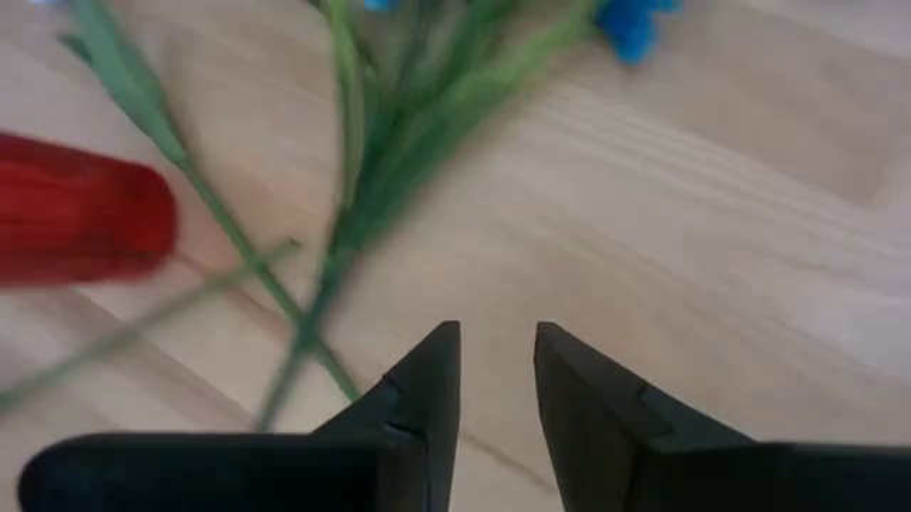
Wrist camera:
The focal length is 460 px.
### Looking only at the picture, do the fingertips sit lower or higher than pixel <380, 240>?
lower

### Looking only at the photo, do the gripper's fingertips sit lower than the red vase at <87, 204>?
yes

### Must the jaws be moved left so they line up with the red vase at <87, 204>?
yes

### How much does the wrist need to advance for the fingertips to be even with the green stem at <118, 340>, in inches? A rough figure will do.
~4 in

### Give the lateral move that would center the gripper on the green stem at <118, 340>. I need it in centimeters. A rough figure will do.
18 cm to the left

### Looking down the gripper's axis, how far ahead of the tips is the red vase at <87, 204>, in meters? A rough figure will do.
~0.08 m

